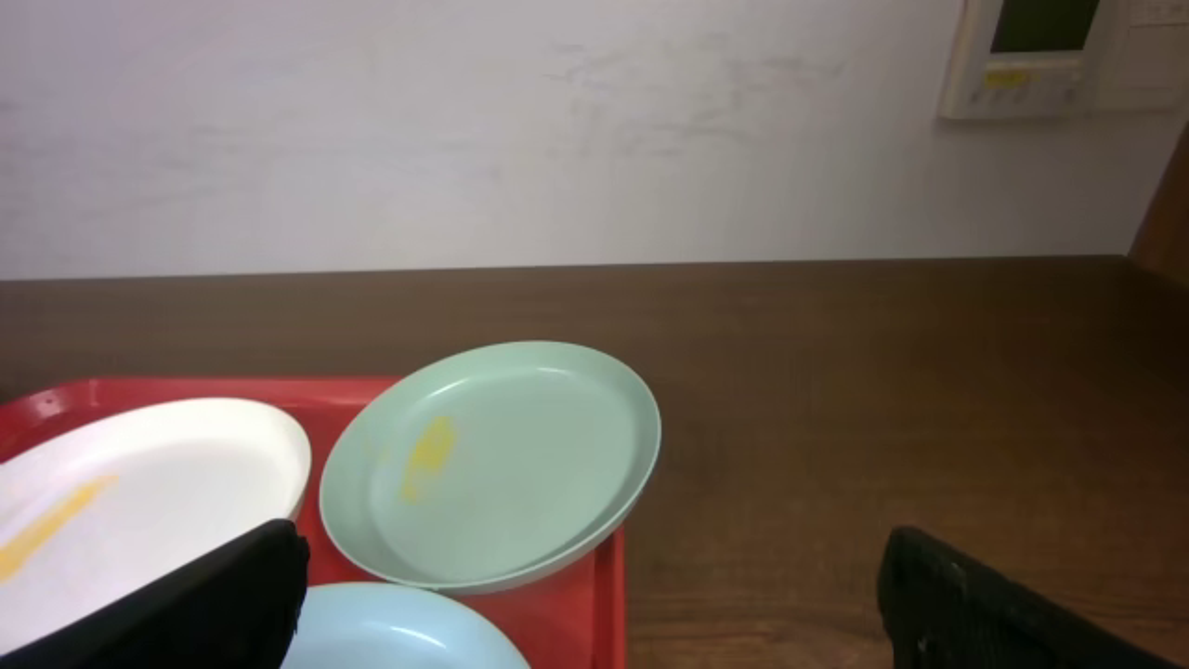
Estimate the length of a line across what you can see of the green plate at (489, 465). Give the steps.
Actual size ≈ 18.5 cm
Edges: (336, 546), (647, 390)
Apparent size = √((647 − 336)² + (546 − 390)²) = 348 px
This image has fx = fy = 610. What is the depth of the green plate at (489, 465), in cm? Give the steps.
Depth = focal length × actual size ÷ apparent size = 610 × 18.5 ÷ 348 = 32.4 cm
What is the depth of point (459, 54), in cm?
53.5
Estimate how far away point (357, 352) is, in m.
0.48
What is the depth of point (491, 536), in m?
0.30
